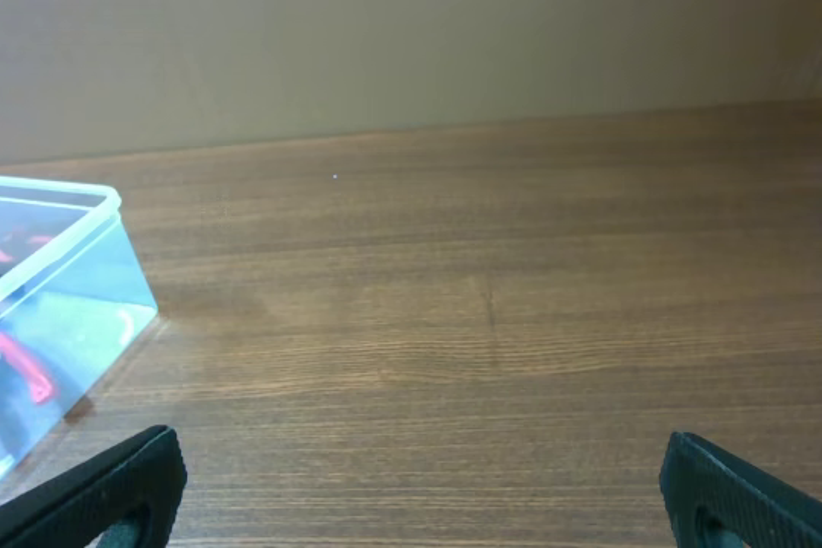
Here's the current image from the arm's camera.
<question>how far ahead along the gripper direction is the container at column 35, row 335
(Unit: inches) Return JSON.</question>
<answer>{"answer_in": 6.3}</answer>
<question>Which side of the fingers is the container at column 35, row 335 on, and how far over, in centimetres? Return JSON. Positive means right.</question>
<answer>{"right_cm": -21.7}</answer>
